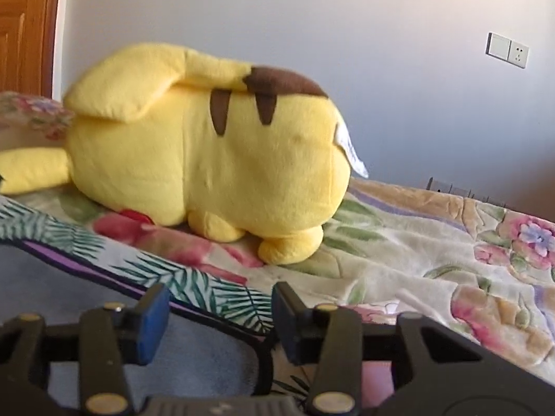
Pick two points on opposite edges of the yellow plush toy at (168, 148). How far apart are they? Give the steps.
Actual size ≈ 21.8 cm
Endpoints: (151, 219), (194, 51)
Size in pixels = √((194 − 151)² + (219 − 51)²) = 173 px
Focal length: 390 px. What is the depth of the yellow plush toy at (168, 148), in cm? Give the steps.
Depth = focal length × actual size / size in pixels = 390 × 21.8 / 173 = 49.1 cm
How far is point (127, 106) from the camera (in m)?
0.44
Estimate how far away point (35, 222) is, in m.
0.41
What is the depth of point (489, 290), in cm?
42.9
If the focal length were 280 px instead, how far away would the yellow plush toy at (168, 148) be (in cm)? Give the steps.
Depth = focal length × actual size / size in pixels = 280 × 21.8 / 173 = 35.3 cm
